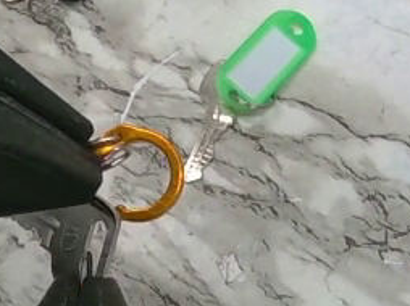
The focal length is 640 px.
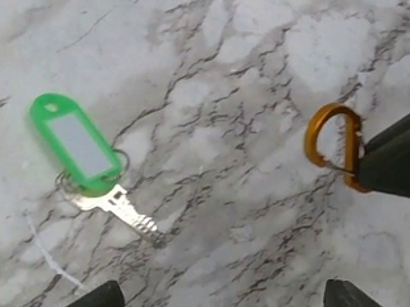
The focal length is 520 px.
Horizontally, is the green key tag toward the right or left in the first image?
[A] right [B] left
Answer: A
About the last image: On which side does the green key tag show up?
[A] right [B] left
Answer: B
